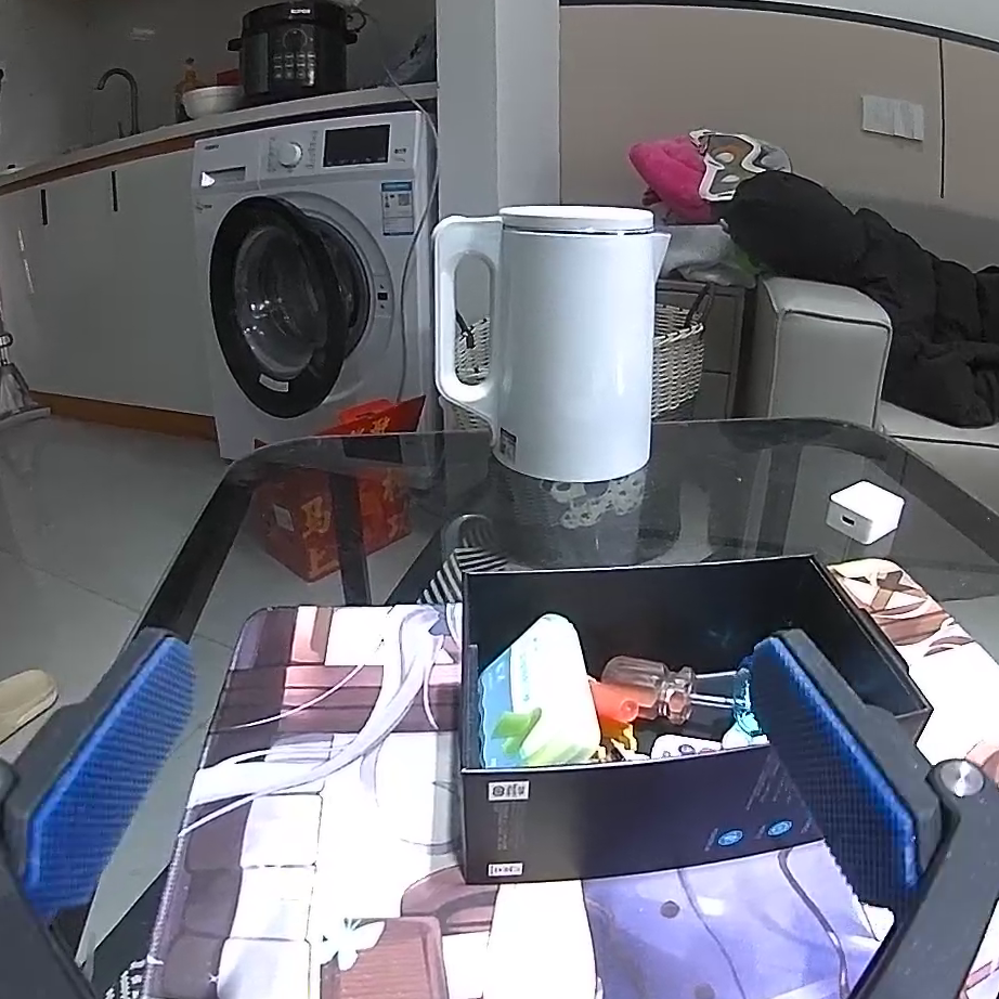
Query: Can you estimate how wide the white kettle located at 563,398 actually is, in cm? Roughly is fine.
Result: 18
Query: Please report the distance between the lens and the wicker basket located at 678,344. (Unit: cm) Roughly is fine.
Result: 107
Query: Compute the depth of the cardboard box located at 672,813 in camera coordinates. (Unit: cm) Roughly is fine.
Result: 20
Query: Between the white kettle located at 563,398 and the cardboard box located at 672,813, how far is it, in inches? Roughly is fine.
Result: 15
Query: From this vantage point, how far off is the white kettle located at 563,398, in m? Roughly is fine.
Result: 0.53
